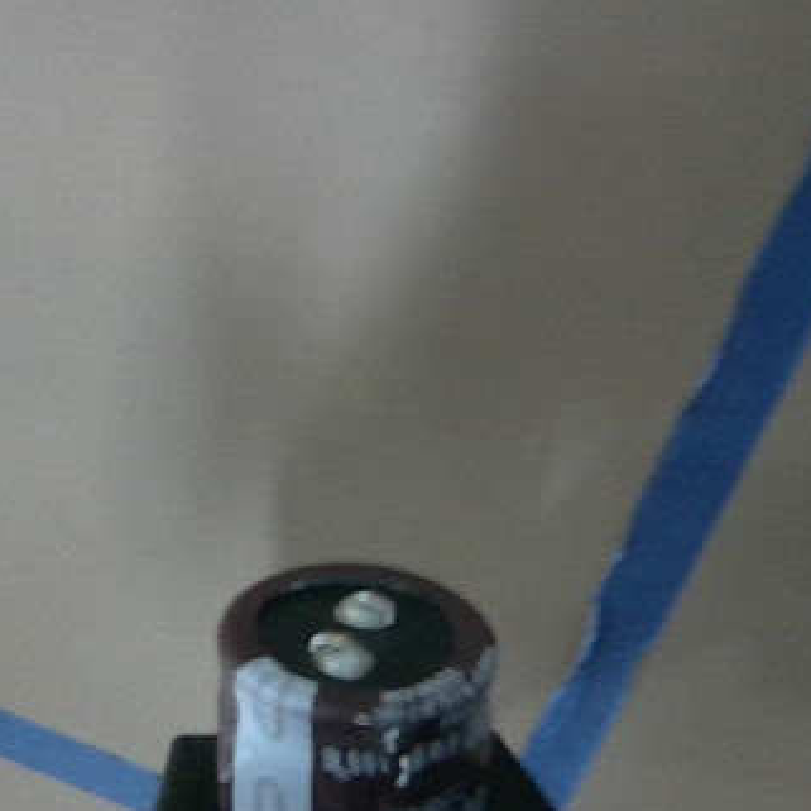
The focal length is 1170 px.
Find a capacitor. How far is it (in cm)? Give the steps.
Pixel: (357, 668)
Edge pixels: (221, 775), (486, 775)
Span in the image = 486 - 221 = 265 px
Actual span ≈ 2.8 cm
Depth = focal length · actual span / span in the image = 1170 · 2.8 / 265 = 12.4 cm
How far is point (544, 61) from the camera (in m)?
0.144
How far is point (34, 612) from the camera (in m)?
0.191
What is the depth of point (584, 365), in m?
0.156
